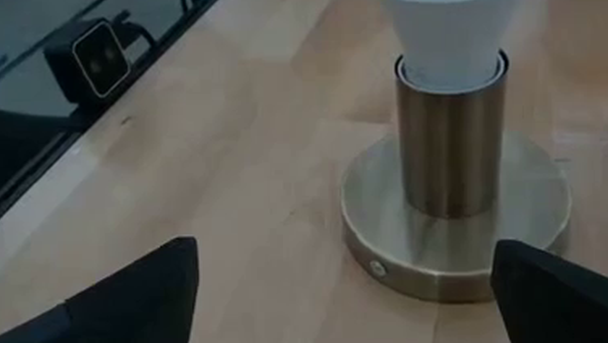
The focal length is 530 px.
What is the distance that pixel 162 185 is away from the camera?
0.980 feet

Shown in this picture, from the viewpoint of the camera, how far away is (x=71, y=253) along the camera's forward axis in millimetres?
269

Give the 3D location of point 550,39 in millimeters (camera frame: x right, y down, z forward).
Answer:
(162, -87, 347)

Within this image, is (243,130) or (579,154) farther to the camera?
(243,130)

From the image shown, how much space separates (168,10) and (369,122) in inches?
11.00

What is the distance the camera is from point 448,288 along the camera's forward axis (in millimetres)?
206

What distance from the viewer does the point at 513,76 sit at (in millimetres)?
322

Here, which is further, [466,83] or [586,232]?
[586,232]

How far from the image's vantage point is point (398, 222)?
22.5 cm

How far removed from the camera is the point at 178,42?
44.4cm

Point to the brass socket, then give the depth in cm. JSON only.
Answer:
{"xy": [453, 164], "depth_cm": 20.1}

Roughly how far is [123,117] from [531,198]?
266mm

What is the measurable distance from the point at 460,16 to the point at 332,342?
12.7cm

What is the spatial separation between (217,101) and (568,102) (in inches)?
8.54

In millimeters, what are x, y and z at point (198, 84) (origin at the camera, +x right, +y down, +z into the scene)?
(-77, -63, 382)

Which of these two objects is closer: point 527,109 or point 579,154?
point 579,154

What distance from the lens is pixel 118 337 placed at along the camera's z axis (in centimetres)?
7.0

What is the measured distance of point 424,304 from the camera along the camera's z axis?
0.693 feet
